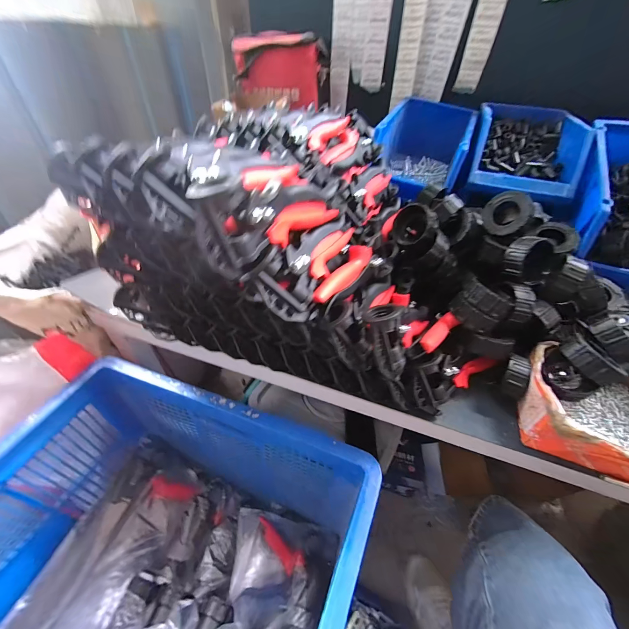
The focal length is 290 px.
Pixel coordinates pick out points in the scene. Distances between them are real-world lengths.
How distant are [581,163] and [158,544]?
1.129 m

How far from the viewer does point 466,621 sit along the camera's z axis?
397 millimetres

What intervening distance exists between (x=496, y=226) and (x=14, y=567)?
996 millimetres

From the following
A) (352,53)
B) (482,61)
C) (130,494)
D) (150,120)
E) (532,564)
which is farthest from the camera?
(150,120)

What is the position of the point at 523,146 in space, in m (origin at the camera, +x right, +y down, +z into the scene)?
(0.490, -0.392, 0.682)

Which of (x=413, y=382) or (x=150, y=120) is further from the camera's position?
(x=150, y=120)

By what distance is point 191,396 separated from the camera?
514 mm

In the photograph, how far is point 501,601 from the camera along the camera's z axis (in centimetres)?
36.4

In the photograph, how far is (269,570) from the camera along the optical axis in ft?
2.113

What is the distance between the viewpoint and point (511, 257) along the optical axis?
16.27 inches

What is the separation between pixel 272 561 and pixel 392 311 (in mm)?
667

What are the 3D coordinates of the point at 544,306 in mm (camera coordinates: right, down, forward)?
(319, -11, 405)

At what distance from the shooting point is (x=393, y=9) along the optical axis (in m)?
0.757

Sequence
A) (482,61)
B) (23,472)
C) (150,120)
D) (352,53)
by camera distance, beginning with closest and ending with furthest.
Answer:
(23,472), (482,61), (352,53), (150,120)

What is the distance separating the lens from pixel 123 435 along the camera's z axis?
25.83 inches

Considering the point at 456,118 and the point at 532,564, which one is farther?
the point at 456,118

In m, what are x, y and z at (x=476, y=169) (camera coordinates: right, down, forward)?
(0.336, -0.300, 0.603)

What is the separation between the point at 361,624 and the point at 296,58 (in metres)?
1.340

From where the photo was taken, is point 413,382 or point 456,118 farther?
point 456,118

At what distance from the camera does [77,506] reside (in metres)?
0.589

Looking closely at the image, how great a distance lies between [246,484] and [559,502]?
83.5 centimetres

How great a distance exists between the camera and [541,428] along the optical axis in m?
0.360

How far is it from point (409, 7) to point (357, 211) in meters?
0.687
